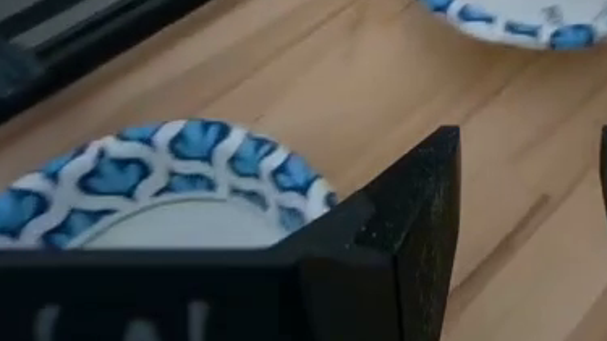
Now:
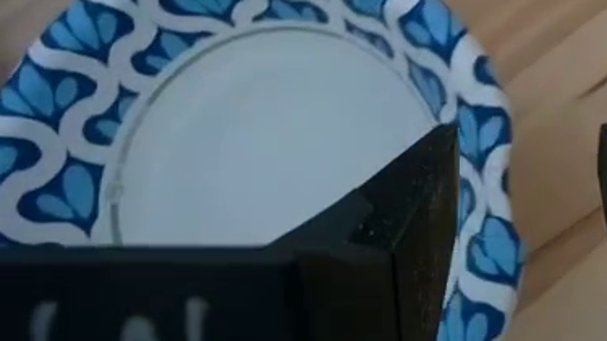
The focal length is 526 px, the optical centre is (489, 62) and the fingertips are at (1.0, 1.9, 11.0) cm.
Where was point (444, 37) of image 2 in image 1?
[302, 180]
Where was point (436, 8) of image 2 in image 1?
[297, 162]
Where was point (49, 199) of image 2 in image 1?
out of view
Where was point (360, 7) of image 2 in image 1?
[241, 170]
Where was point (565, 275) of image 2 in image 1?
out of view
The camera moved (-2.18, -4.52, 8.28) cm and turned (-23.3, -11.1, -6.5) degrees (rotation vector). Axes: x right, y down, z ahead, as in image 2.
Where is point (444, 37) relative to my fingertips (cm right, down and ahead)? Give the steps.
In image 1: (302, 180)
Lens distortion: small
Corrected for the turn = (302, 180) rotated by (23.3, 11.1, 6.5) degrees = (412, -53)
Disparity in y = -53 − 37 = -90 px
Pixels from centre = -53 − 62 = -115 px
Depth = (focal length × move down − pixels from centre × move ahead) ÷ disparity = (526 × (-4.52) − (-115) × 8.28) ÷ (-90) = (-2377.52 − (-952.2)) ÷ (-90) = -1425.32 ÷ (-90) = 15.8 cm
Right of the camera = (x − centre x) × depth ÷ focal length = (444 − 489) × 15.8 ÷ 526 = -1.4 cm
Down from the camera = (y − centre y) × depth ÷ focal length = (37 − 62) × 15.8 ÷ 526 = -0.8 cm
Offset = (right, down, depth) − fingertips = (-1.4, -0.8, 15.8) − (1.0, 1.9, 11.0) = (-2.4, -2.7, 4.8) cm
Between the fingers? no
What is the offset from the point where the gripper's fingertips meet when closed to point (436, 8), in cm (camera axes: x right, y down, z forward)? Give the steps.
In image 1: (297, 162)
Lens distortion: small
Corrected for the turn = (297, 162) rotated by (23.3, 11.1, 6.5) degrees = (408, -71)
Disparity in y = -71 − 8 = -79 px
Pixels from centre = -71 − 62 = -133 px
Depth = (focal length × move down − pixels from centre × move ahead) ÷ disparity = (526 × (-4.52) − (-133) × 8.28) ÷ (-79) = (-2377.52 − (-1101.24)) ÷ (-79) = -1276.28 ÷ (-79) = 16.2 cm
Right of the camera = (x − centre x) × depth ÷ focal length = (436 − 489) × 16.2 ÷ 526 = -1.6 cm
Down from the camera = (y − centre y) × depth ÷ focal length = (8 − 62) × 16.2 ÷ 526 = -1.7 cm
Offset = (right, down, depth) − fingertips = (-1.6, -1.7, 16.2) − (1.0, 1.9, 11.0) = (-2.6, -3.6, 5.2) cm
Between the fingers? no
